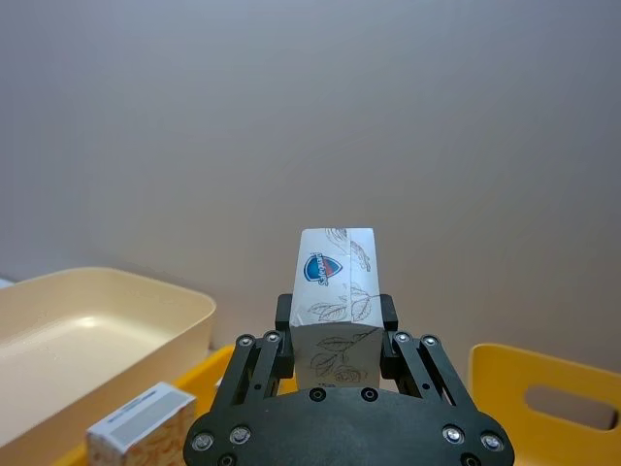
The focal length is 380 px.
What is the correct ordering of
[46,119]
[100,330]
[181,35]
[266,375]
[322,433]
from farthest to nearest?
[46,119], [100,330], [181,35], [266,375], [322,433]

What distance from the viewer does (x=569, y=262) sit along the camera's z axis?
36.1cm

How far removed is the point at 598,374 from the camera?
35.0 centimetres

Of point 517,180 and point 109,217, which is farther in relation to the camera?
point 109,217

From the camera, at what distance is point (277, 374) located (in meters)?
0.15

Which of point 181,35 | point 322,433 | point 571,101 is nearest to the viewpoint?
point 322,433

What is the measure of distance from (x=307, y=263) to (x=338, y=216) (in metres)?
0.28

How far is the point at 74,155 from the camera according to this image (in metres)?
0.57

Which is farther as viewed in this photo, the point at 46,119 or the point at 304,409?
the point at 46,119

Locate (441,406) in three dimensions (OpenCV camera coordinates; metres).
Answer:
(0.040, 0.054, 0.117)

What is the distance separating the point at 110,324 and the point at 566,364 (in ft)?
1.85

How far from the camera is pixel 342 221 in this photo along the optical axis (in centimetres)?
43.4

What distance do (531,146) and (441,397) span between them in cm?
31.0

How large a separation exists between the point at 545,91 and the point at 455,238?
15.8 cm

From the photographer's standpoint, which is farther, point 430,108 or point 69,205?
point 69,205

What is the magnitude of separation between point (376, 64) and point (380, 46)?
1.8 cm

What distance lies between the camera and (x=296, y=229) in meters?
0.46

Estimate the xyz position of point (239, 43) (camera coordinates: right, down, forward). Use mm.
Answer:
(-85, -221, 442)

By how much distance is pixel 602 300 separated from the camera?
0.36 metres

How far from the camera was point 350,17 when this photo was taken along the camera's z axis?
39.4 cm

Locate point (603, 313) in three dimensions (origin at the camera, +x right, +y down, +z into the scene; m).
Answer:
(0.276, 0.076, 0.358)

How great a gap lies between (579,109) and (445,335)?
0.831 feet

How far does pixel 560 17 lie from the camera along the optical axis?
0.33 metres
